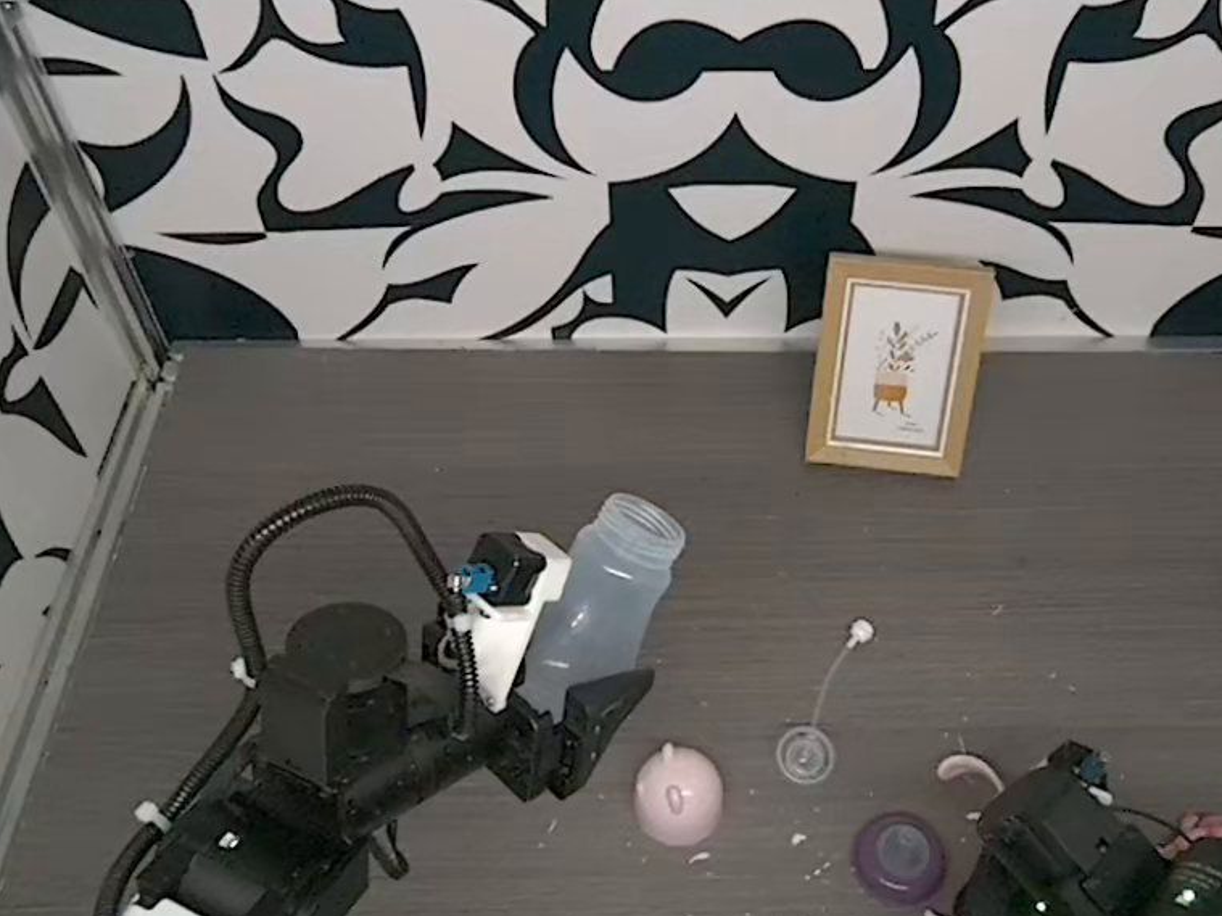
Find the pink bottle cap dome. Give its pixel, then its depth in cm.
(678, 794), 88.2 cm
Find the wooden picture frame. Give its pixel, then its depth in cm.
(902, 342), 109.1 cm
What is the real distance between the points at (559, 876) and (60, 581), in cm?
55.8
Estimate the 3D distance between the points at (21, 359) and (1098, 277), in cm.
100.5
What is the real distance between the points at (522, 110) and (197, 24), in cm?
27.1
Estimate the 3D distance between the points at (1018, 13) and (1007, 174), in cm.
16.4
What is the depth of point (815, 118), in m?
1.08
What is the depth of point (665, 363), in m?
1.28
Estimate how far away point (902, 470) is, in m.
1.11
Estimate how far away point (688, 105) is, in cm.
106.2
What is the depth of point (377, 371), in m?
1.24
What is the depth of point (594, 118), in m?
1.07
